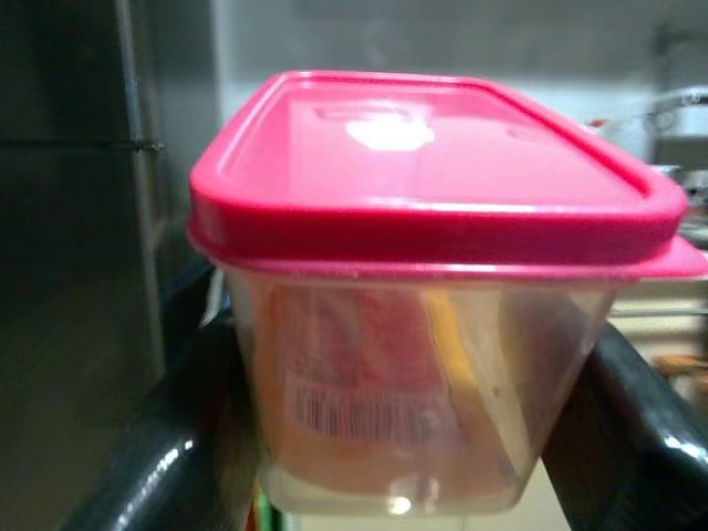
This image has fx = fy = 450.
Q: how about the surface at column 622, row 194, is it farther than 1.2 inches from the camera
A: Yes
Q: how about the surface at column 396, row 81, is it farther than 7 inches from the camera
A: No
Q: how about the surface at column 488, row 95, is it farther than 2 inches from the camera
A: Yes
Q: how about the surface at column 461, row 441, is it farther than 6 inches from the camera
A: No
